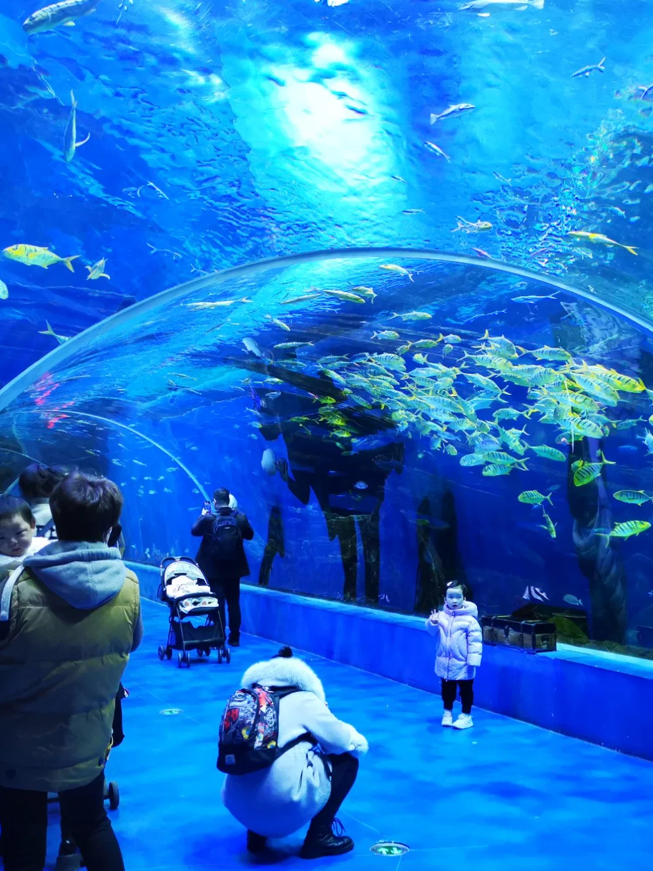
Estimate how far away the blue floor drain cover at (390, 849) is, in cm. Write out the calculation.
Edges: (370, 847), (409, 850)
True size: about 20.9 cm
Size in the image = sqrt((409 - 370)^2 + (850 - 847)^2) = 39 px
Focal length: about 820 px
Depth = focal length * true size / size in the image = 820 * 20.9 / 39 = 439.4 cm
